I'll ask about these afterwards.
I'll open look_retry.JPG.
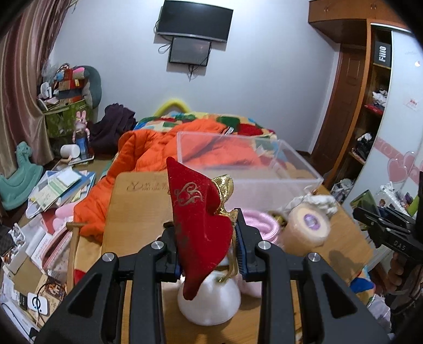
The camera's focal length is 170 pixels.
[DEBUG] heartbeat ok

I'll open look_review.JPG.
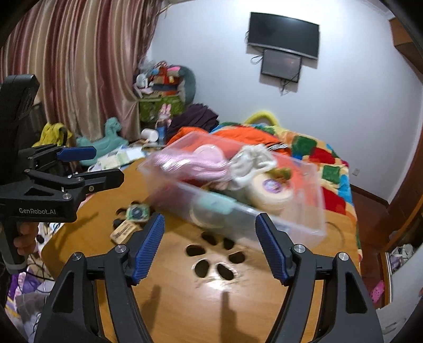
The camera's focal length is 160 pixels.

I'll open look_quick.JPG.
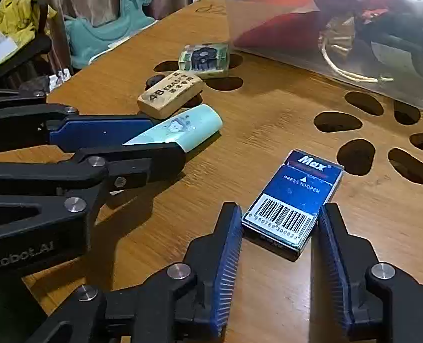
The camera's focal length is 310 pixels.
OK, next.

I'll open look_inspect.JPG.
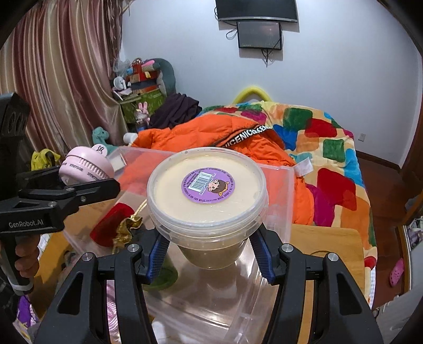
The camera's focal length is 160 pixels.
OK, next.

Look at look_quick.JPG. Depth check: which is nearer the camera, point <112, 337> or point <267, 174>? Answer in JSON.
{"result": "point <112, 337>"}
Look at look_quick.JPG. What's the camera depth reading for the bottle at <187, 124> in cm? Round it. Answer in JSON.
{"result_cm": 16}
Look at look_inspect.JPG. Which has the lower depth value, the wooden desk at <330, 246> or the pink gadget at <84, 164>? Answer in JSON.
{"result": "pink gadget"}
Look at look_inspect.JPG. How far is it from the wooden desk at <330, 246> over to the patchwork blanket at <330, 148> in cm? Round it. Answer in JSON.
{"result_cm": 49}
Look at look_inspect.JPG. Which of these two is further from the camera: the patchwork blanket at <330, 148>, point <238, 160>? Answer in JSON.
{"result": "patchwork blanket at <330, 148>"}
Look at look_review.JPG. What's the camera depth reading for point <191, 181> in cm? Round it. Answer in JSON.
{"result_cm": 22}
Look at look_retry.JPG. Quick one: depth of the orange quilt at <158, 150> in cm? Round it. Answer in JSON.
{"result_cm": 43}
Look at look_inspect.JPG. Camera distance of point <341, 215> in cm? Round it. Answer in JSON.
{"result_cm": 32}
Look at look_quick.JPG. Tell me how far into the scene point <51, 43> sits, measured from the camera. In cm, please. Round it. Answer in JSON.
{"result_cm": 112}
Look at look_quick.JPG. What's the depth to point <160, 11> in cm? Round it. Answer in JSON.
{"result_cm": 180}
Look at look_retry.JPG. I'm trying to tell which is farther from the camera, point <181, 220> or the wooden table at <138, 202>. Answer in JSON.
{"result": "wooden table at <138, 202>"}
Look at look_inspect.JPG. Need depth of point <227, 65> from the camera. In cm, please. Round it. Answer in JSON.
{"result_cm": 135}
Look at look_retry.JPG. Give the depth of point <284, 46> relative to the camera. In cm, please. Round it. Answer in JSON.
{"result_cm": 147}
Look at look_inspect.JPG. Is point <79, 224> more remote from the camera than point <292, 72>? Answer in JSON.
{"result": false}
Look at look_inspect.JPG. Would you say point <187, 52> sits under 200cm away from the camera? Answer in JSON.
{"result": true}
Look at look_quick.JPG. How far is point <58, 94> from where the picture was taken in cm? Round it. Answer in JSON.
{"result_cm": 24}
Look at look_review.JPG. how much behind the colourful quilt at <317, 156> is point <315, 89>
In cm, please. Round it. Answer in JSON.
{"result_cm": 51}
